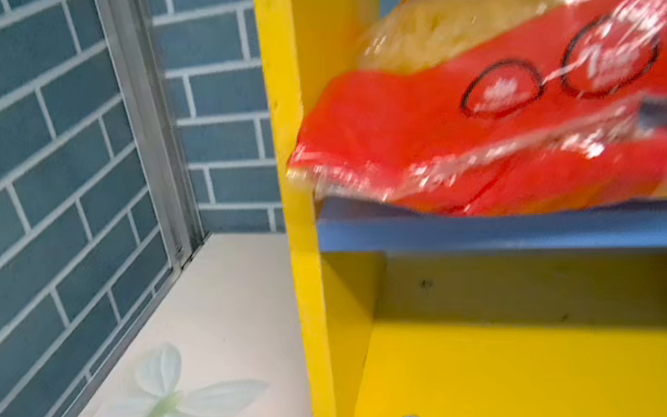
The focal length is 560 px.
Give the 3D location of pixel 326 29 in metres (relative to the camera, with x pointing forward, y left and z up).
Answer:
(0.230, 0.006, 0.057)

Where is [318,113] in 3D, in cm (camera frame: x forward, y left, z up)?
(18.9, 0.7, 2.5)

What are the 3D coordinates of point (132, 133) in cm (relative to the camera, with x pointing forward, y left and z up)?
(54.5, 19.6, 6.4)

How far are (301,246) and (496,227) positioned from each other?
70mm

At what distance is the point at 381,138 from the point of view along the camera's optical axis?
185mm

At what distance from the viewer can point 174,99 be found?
0.561 metres

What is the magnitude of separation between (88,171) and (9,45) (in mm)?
111

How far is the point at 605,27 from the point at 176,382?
1.002 ft

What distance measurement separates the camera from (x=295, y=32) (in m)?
0.196

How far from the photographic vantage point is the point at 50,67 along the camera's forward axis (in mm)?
440

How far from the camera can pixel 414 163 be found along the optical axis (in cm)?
17.8

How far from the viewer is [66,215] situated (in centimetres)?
44.5

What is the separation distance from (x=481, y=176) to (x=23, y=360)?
36.7 centimetres

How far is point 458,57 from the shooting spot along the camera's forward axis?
20.3 centimetres

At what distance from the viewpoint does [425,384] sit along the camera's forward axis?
0.330m

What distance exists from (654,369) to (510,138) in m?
0.222

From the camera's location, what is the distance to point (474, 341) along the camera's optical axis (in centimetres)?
36.0

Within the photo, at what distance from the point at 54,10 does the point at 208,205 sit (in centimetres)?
22.5
